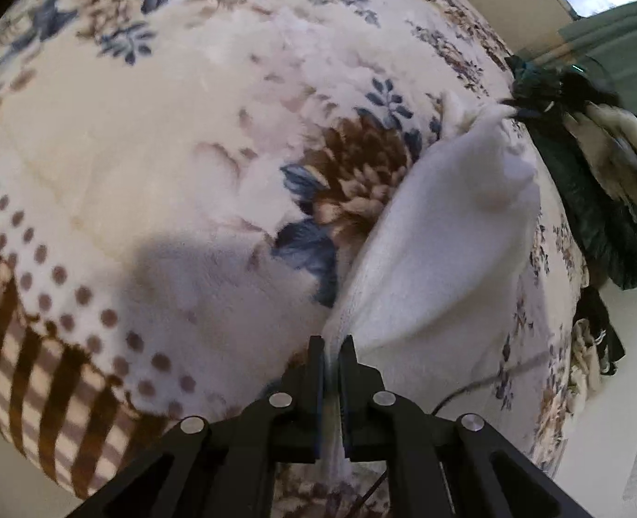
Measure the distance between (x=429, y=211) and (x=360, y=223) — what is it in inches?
2.13

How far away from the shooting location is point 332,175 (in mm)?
199

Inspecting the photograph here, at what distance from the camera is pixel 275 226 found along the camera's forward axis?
0.17 metres

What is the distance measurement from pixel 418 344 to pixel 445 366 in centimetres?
4.8

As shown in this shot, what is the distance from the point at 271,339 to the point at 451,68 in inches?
21.38

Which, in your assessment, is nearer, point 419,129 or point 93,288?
point 93,288

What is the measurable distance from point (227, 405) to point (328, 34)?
1.164 ft

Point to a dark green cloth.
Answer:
(604, 212)

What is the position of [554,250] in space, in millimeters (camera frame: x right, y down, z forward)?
(516, -22, 465)

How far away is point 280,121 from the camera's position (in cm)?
18.7

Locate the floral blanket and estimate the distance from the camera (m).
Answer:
(148, 148), 0.137 m

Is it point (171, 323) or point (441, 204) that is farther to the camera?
point (441, 204)

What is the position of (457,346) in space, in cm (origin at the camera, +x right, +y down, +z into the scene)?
(12.2, 7.6, 21.9)

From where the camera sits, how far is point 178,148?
0.15 m

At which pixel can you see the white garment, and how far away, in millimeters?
[445,250], 206 millimeters

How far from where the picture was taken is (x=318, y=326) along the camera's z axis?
17.3 centimetres

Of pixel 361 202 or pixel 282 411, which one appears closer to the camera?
pixel 282 411

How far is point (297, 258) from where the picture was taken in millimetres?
175

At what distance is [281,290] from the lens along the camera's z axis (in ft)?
0.54

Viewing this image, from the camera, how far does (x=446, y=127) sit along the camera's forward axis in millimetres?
297
